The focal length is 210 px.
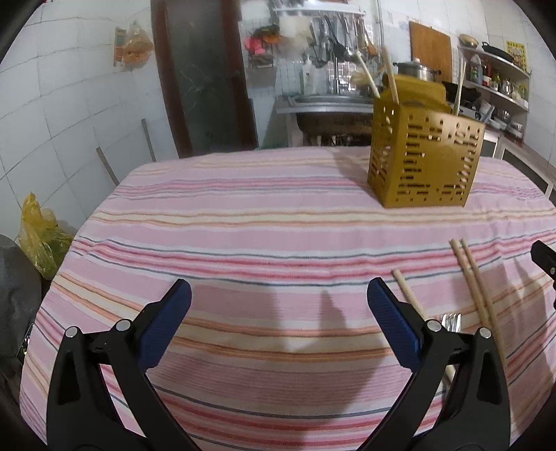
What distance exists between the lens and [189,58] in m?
1.089

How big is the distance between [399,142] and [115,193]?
46.9 cm

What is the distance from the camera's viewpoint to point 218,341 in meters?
0.137

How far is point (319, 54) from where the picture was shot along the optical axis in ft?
3.356

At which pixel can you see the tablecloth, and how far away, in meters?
(243, 215), 0.250 meters

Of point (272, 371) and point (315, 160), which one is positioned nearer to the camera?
point (272, 371)

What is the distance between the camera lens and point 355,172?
12.34 inches

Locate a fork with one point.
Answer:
[451,321]

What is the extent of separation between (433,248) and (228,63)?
5.060ft

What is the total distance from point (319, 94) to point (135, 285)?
1.415m

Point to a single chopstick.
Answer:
(408, 297)

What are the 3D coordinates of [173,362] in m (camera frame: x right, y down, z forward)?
(-0.078, 0.106, 0.121)

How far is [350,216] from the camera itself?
23.6cm

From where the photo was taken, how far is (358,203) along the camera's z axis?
0.828 feet

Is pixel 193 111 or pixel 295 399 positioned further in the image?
pixel 193 111

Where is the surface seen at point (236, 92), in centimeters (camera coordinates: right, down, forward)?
(-28.8, -89.2, 127.6)

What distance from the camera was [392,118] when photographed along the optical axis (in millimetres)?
191

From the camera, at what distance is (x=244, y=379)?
114 millimetres

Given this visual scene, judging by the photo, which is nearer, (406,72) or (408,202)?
(408,202)
